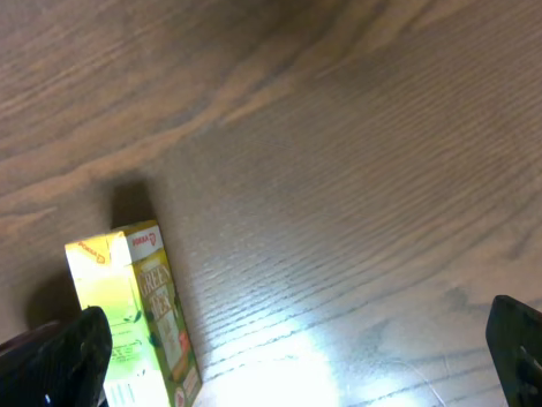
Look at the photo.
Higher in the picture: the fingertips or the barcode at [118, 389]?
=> the fingertips
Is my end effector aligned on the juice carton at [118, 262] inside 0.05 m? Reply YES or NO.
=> NO
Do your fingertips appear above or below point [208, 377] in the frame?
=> above
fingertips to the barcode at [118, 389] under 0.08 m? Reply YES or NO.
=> NO
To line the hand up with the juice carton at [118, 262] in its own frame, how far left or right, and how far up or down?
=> 10.3 cm to the left, 5.6 cm down
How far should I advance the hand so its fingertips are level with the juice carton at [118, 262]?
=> 11.4 cm
